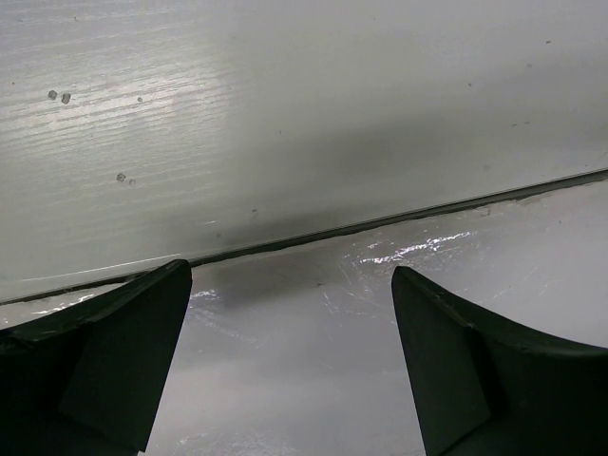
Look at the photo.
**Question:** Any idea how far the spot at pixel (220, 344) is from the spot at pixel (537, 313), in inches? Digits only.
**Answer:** 7.1

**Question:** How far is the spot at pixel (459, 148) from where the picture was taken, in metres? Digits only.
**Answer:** 0.188

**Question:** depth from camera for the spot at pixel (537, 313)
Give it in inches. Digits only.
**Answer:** 8.5

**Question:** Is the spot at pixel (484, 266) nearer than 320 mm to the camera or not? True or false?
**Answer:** true

